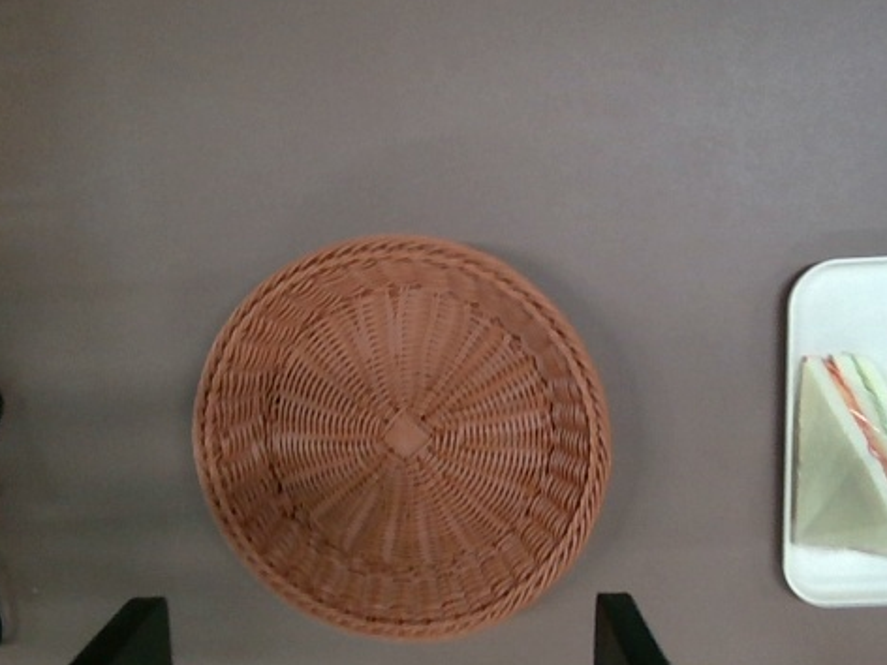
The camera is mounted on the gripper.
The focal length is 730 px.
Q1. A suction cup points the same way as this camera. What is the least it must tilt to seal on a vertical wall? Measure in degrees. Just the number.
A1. 80

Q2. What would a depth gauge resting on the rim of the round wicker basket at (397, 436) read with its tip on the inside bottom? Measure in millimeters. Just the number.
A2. 43

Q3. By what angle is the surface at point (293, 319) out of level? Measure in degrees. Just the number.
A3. 51

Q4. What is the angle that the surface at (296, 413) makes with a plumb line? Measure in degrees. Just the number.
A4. 88

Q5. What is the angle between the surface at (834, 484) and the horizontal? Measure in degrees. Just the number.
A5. 79

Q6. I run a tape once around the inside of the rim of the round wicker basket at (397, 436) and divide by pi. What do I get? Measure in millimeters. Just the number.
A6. 273

